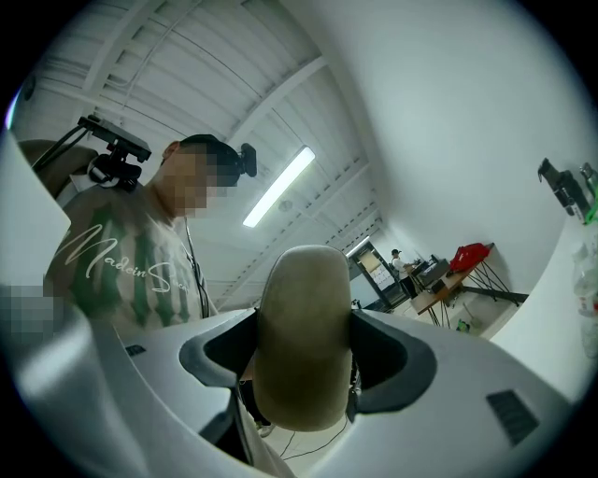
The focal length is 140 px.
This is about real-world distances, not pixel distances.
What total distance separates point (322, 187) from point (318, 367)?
2467 millimetres

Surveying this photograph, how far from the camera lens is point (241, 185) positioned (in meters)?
1.644

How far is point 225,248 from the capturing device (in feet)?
7.719

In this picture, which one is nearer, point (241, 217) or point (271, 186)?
point (271, 186)

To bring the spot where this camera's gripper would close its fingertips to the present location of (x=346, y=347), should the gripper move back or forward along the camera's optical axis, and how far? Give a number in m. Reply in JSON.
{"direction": "back", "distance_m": 0.020}

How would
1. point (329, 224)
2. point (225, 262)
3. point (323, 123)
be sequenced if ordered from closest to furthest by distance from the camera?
point (323, 123) < point (225, 262) < point (329, 224)

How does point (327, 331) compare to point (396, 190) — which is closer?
point (327, 331)

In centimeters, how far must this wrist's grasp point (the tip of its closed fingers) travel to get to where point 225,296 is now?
428.9

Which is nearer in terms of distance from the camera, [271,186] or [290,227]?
[271,186]

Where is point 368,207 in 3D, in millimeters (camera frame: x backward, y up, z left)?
(-3543, 907, -1828)

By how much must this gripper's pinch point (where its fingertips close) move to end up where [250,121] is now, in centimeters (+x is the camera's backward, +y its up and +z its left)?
(-92.1, 115.2, 45.2)

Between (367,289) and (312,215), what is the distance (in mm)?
3578

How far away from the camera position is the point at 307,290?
9.8 centimetres

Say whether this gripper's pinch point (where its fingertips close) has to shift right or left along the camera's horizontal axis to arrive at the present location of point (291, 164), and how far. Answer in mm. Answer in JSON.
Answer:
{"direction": "left", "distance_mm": 93}

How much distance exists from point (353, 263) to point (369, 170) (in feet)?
10.825

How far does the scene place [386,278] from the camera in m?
4.177

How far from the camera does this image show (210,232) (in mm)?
1943

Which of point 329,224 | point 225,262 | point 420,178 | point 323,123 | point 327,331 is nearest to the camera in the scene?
point 327,331

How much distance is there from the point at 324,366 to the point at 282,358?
0.029 meters

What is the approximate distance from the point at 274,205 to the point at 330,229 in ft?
5.786

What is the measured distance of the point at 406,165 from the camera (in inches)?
50.38

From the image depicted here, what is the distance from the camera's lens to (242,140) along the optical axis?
3.717ft

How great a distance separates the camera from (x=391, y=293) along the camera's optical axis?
4.057 m

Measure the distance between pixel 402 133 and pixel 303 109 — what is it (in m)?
1.051

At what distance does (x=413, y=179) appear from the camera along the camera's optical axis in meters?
1.362

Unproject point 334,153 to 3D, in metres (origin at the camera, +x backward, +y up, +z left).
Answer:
(-1.851, 1.293, -0.501)

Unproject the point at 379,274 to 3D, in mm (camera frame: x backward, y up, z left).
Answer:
(-4303, -1099, -2640)
